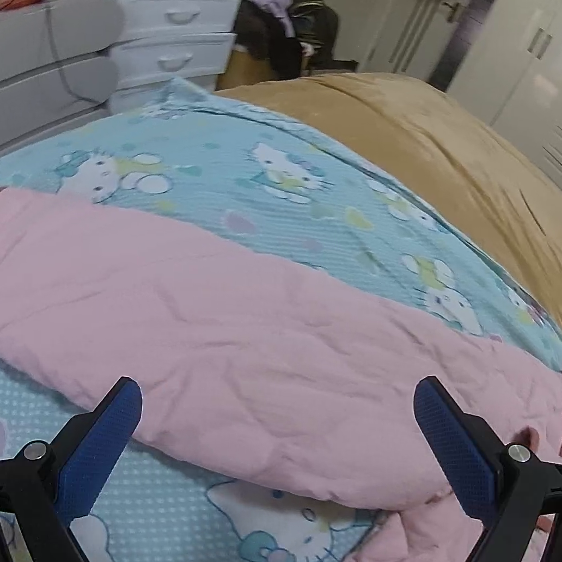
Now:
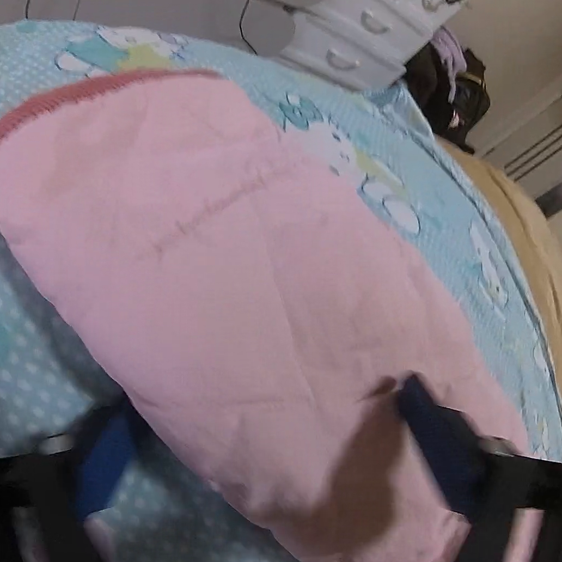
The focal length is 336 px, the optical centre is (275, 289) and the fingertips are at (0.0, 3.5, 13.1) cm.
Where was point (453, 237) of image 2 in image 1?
[221, 169]
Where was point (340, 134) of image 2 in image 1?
[104, 158]
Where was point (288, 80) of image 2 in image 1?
[63, 145]
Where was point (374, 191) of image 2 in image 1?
[128, 183]
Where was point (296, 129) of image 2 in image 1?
[68, 179]
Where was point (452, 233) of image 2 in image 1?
[218, 167]
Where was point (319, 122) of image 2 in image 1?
[87, 161]
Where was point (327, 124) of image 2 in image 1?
[93, 158]
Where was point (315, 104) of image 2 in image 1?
[84, 149]
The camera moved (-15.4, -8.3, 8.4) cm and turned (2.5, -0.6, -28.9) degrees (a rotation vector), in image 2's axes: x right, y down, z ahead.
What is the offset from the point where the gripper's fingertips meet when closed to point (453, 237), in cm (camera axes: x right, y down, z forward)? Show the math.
Same point in image 1: (221, 169)
Lens distortion: too large to triangulate
Depth ≈ 28.3 cm
Right of the camera ≈ 16.8 cm
Down from the camera ≈ -4.9 cm
From the fingertips = (right, down, depth) - fingertips = (16.8, -4.9, 28.3) - (0.0, 3.5, 13.1) = (16.8, -8.4, 15.2) cm
Would the fingertips close on that exact spot? no
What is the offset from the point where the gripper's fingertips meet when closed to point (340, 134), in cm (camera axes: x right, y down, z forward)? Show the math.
Same point in image 1: (104, 158)
Lens distortion: too large to triangulate
Depth ≈ 25.3 cm
Right of the camera ≈ 5.4 cm
Down from the camera ≈ -12.8 cm
From the fingertips = (right, down, depth) - fingertips = (5.4, -12.8, 25.3) - (0.0, 3.5, 13.1) = (5.4, -16.3, 12.2) cm
Would the fingertips close on that exact spot? no
